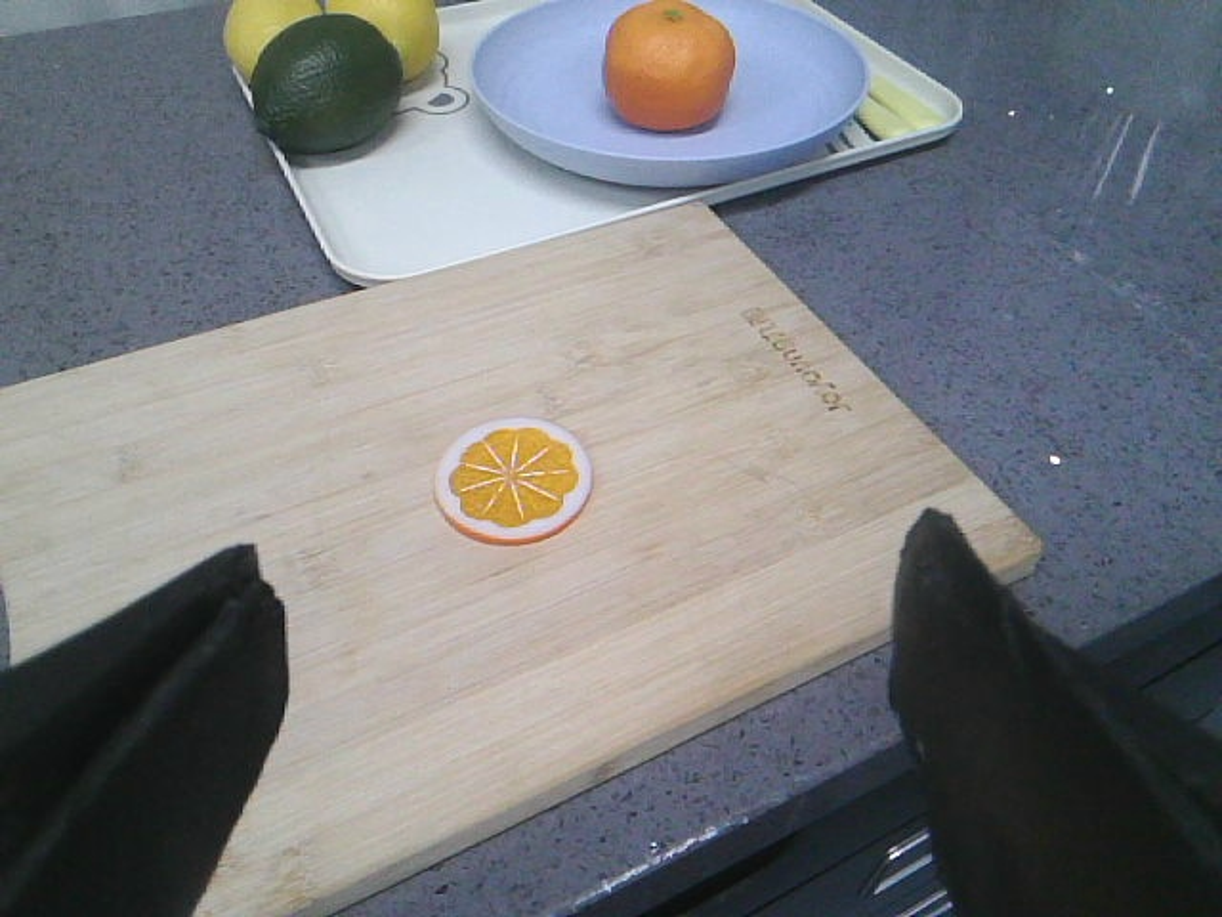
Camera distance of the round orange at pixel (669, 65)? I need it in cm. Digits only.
48.8
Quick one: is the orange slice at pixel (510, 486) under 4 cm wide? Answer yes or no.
no
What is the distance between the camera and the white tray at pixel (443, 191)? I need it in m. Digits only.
0.498
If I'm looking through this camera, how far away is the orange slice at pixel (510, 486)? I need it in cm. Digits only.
33.9
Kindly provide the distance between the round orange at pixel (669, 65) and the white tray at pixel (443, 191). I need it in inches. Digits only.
5.3
